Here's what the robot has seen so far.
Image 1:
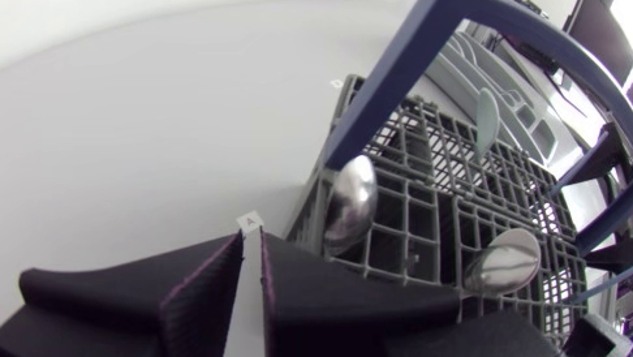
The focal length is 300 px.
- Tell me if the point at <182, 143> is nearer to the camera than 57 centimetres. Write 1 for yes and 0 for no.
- 1
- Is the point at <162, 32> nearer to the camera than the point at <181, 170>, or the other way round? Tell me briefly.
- The nearer one is the point at <181, 170>.
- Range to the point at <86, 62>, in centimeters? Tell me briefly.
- Roughly 27.5 centimetres from the viewpoint.
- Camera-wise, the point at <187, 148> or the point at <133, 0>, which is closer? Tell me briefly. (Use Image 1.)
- The point at <187, 148>, it seems.
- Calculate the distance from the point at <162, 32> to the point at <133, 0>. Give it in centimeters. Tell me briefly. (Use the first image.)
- approx 8.5 centimetres
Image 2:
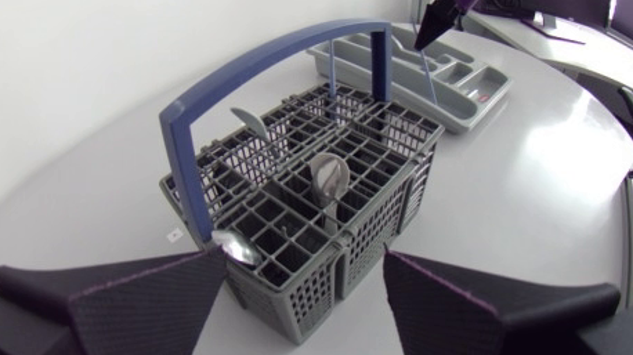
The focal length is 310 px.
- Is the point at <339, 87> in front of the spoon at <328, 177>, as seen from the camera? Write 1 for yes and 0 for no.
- 0
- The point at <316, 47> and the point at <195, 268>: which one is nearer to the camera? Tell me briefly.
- The point at <195, 268> is closest.
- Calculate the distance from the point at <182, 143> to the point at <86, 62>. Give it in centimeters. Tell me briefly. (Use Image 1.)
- 20.8 centimetres
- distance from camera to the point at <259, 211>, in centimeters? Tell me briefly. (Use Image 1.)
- Close to 23.8 centimetres.
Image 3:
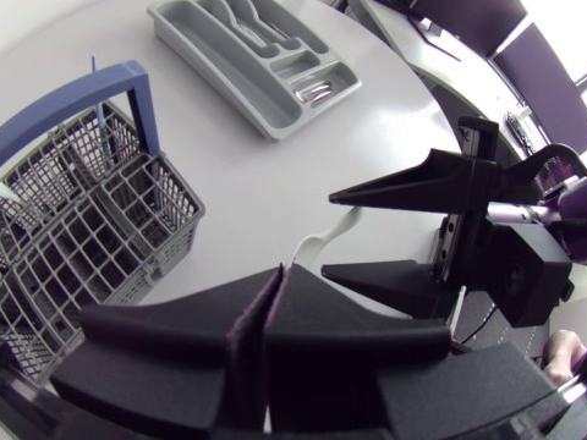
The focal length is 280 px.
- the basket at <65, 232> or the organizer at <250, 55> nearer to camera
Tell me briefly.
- The basket.
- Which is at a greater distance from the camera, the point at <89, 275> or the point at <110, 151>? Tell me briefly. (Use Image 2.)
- The point at <110, 151> is the more distant one.
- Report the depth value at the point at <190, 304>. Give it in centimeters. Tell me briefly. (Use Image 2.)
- That's 8.0 centimetres.
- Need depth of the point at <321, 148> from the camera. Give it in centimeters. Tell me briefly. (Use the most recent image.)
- I'd estimate 43.2 centimetres.
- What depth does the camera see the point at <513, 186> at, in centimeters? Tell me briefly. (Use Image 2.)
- Approximately 37.4 centimetres.
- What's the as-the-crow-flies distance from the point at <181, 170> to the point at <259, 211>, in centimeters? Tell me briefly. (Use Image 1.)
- Around 7.8 centimetres, point to point.
